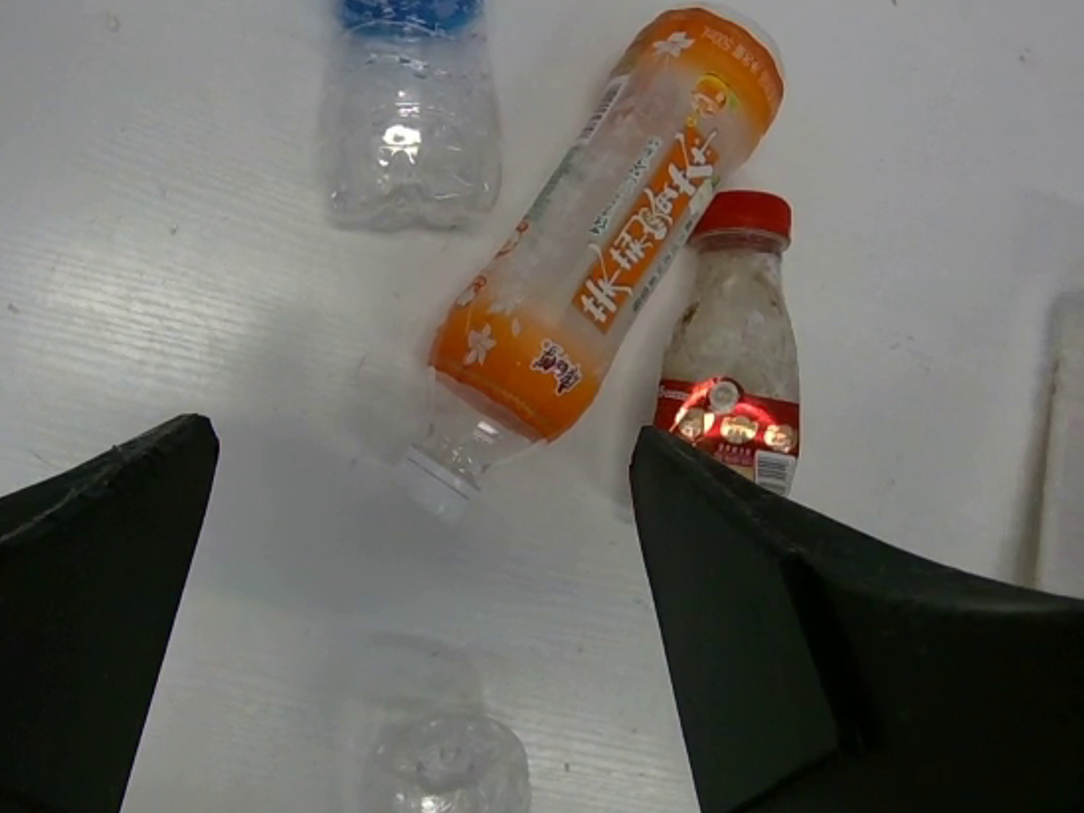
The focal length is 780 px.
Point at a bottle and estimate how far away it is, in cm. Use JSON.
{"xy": [414, 109], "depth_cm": 28.6}
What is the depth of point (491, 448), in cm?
28.3
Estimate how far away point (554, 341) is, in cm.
26.6
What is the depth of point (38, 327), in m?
0.286
